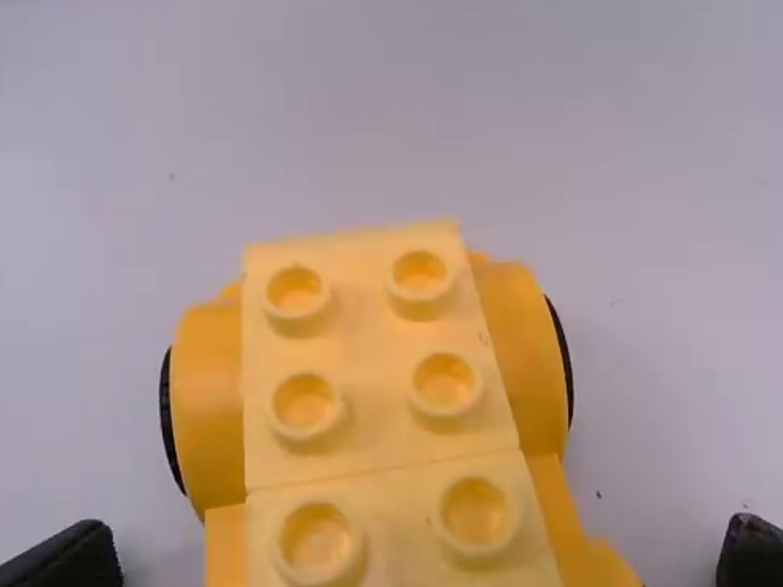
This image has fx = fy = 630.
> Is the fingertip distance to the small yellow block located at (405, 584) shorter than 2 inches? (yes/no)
yes
